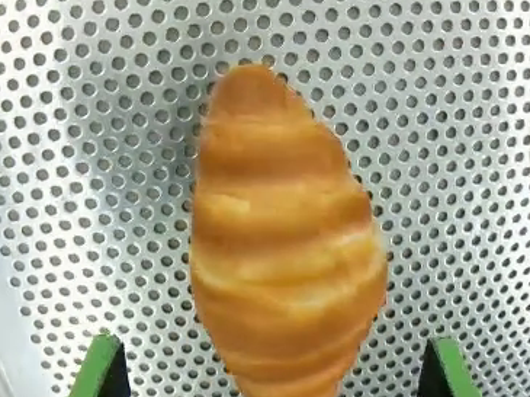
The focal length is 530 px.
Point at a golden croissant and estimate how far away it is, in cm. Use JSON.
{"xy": [288, 258], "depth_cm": 15.9}
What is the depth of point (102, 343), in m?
0.123
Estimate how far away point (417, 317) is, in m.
0.226
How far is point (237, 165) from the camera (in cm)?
15.9
